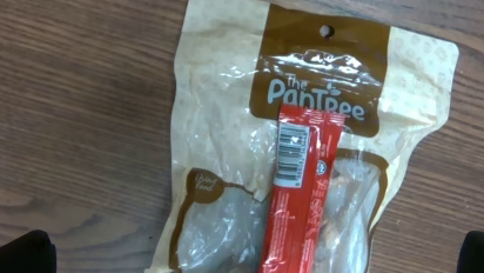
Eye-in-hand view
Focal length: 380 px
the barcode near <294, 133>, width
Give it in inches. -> 0.6 inches
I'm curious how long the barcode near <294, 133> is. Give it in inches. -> 1.3 inches
